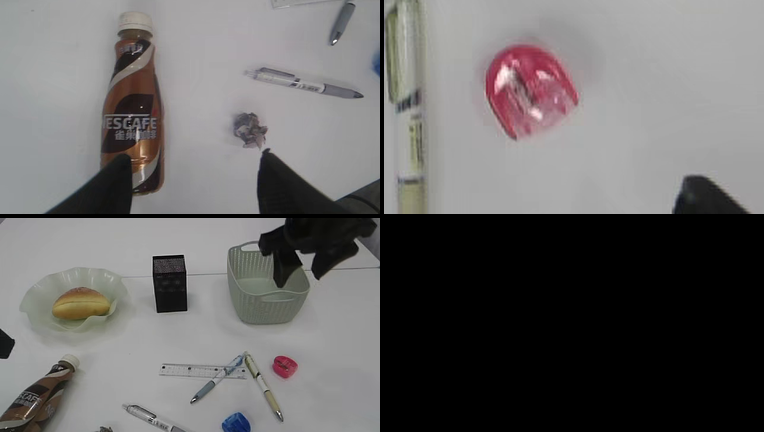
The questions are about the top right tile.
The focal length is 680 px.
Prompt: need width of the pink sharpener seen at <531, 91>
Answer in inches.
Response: Close to 1.4 in.

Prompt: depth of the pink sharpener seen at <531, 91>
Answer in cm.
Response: That's 30.5 cm.

